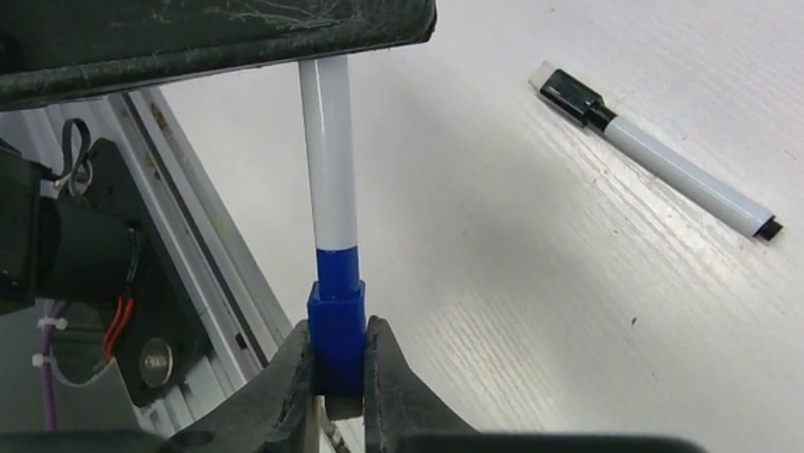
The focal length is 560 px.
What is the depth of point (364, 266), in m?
0.284
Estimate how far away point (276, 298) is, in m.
0.312
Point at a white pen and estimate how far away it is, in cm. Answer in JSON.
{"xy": [569, 94], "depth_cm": 22.8}
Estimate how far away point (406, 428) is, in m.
0.076
